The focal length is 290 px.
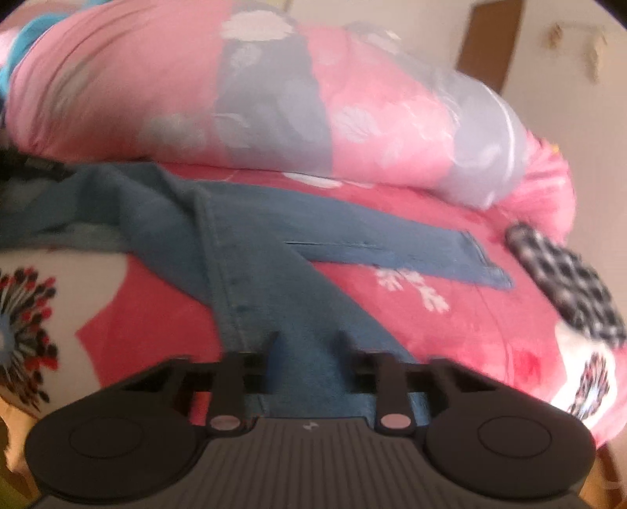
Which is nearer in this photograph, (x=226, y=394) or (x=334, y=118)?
(x=226, y=394)

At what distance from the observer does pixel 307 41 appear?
371 mm

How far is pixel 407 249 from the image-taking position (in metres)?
0.286

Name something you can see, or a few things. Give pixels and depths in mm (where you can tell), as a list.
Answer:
- black-and-white checked cloth (568, 282)
- red blanket (470, 333): 211 mm

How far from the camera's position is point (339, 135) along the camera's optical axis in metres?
0.359

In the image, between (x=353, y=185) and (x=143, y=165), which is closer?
(x=143, y=165)

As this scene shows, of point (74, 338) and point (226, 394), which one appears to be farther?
point (74, 338)

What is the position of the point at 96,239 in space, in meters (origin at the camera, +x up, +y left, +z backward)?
(0.020, 0.176, -0.192)

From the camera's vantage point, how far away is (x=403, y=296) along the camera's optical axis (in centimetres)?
23.0

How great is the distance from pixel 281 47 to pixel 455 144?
30.3 centimetres

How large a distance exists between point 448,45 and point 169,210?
3.089 m

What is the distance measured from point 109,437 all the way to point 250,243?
17.0cm

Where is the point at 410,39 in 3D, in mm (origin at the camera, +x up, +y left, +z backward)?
(2080, -926, -1973)

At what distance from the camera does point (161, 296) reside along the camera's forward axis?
174 mm

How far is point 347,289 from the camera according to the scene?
221 mm

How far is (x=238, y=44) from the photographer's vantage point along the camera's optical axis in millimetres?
315

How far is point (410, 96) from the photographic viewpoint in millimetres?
363

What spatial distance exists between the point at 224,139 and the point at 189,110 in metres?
0.063
